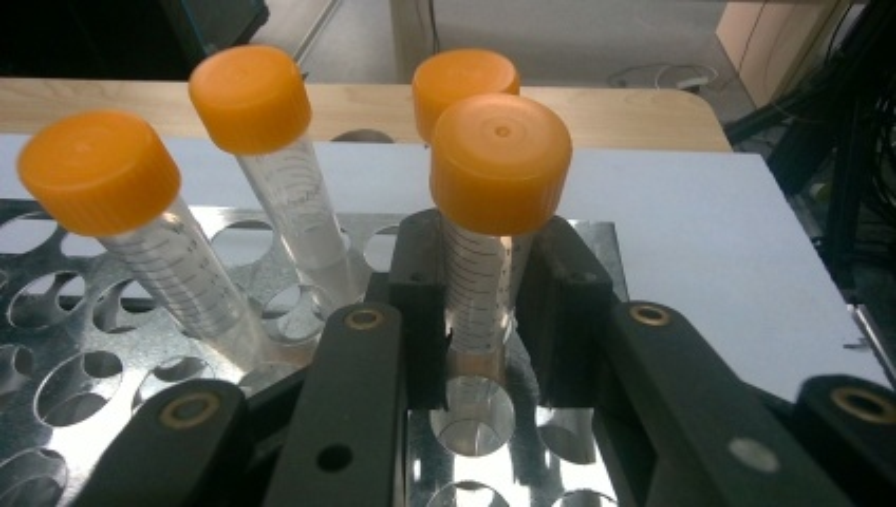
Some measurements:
will need to grip the orange cap at (501,142), how wide is it
Report lengths in centimeters. Return JSON.
Answer:
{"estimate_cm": 1.7}
please estimate depth for the orange cap at (501,142)
Report lengths in centimeters. Return JSON.
Answer:
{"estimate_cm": 5.7}
Can you tell how far the orange-capped tube at (465,72) is from the camera, in centimeters? Return JSON.
Answer:
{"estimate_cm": 8.9}
